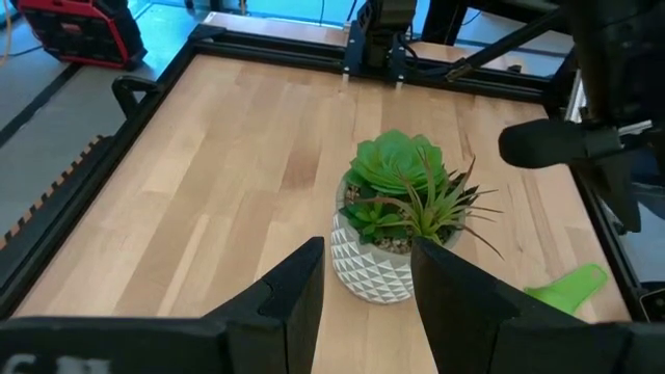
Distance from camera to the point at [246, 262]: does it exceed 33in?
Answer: no
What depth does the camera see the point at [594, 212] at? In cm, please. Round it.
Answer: 52cm
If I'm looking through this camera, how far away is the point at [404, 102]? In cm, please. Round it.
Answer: 65cm
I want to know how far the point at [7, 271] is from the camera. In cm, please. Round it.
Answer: 36cm
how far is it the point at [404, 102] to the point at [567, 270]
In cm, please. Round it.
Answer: 39cm
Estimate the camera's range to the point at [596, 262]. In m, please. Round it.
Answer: 0.46m
